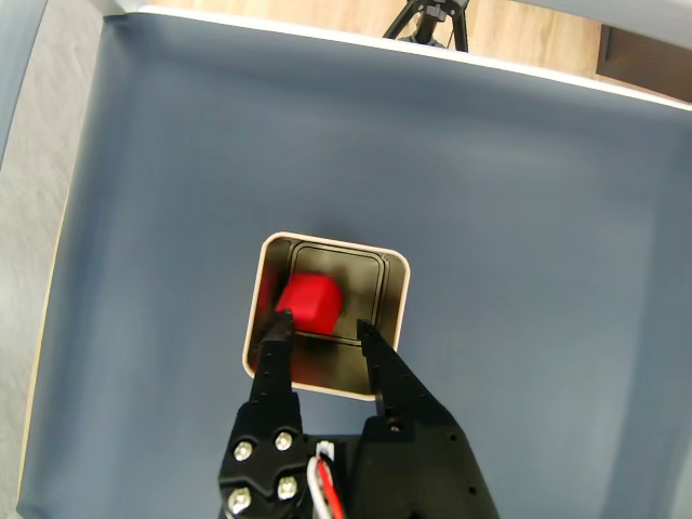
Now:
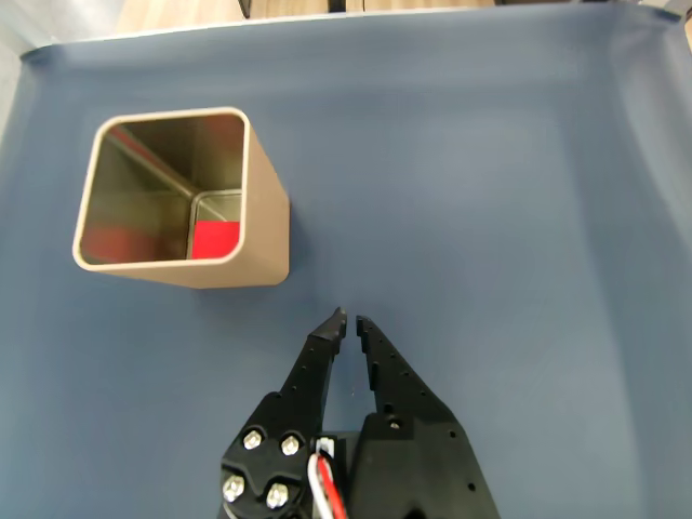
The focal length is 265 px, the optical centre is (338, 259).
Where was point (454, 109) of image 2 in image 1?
[600, 152]
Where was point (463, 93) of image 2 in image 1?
[617, 133]
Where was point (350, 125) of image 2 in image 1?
[480, 147]
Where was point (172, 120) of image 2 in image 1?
moved
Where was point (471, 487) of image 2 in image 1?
on the gripper
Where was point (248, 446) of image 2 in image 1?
on the gripper
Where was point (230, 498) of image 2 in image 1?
on the gripper
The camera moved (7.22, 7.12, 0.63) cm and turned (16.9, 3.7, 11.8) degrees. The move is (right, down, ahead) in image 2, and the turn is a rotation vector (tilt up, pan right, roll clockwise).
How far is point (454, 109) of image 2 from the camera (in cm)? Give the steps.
Match in image 1: (600, 152)
Lens distortion: small
Corrected for the turn = (600, 152) rotated by (-16.9, -3.7, -11.8) degrees = (532, 197)
Shift in y = 197 - 109 = 88 px
Pixels from centre = 197 - 259 = -62 px
Depth = (focal length * move down - pixels from centre * move ahead) / shift = (265 * 7.12 - (-62) * 0.63) / 88 = (1886.8 - (-39.06)) / 88 = 1925.86 / 88 = 21.9 cm
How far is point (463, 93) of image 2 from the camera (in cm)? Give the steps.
Match in image 1: (617, 133)
Lens distortion: small
Corrected for the turn = (617, 133) rotated by (-16.9, -3.7, -11.8) degrees = (538, 180)
Shift in y = 180 - 93 = 87 px
Pixels from centre = 180 - 259 = -79 px
Depth = (focal length * move down - pixels from centre * move ahead) / shift = (265 * 7.12 - (-79) * 0.63) / 87 = (1886.8 - (-49.77)) / 87 = 1936.57 / 87 = 22.3 cm
